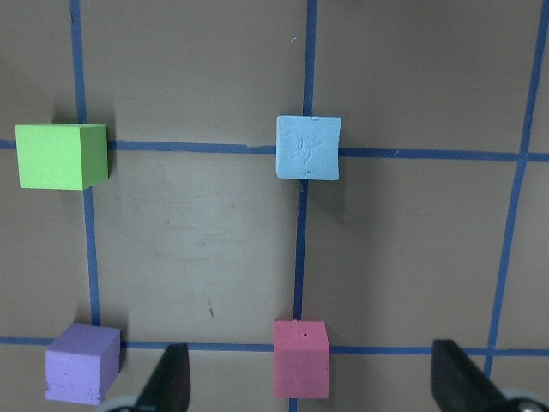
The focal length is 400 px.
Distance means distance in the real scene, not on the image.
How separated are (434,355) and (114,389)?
1.540 ft

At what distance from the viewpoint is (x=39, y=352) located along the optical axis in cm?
48.3

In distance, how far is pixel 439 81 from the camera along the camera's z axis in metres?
0.42

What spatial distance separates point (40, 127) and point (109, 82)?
0.284 ft

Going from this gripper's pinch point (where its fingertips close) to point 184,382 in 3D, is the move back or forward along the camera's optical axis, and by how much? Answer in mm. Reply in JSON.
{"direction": "back", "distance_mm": 20}

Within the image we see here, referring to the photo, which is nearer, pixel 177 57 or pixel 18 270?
pixel 177 57

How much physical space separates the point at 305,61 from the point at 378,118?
3.89 inches

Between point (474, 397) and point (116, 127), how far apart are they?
16.31 inches

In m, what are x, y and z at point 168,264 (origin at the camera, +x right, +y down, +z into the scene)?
(-0.125, 0.066, 0.461)

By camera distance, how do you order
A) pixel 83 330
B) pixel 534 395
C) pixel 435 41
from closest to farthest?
1. pixel 435 41
2. pixel 83 330
3. pixel 534 395

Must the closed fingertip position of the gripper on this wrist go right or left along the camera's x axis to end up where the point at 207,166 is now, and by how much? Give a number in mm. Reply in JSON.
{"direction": "left", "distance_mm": 89}

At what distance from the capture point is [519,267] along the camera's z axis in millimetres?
466

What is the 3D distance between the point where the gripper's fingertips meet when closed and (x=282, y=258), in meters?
0.30

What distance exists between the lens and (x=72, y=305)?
0.47 m

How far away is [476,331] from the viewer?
1.585 ft

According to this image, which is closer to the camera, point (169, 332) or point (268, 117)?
point (268, 117)

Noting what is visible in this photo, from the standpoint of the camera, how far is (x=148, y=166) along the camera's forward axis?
43.7 cm

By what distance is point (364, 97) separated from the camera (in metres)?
0.42

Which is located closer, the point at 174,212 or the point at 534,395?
the point at 174,212

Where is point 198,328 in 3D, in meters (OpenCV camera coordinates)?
(-0.094, 0.145, 0.478)

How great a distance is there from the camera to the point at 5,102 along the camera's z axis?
0.42 metres

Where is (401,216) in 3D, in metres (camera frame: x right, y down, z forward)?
(0.142, 0.010, 0.452)

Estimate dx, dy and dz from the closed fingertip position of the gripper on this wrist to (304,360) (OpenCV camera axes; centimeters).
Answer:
(1.7, 10.5, 26.1)

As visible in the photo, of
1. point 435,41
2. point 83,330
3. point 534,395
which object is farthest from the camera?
point 534,395

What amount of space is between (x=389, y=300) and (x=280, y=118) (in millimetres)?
256

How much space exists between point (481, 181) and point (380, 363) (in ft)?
0.81

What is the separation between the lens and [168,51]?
16.23 inches
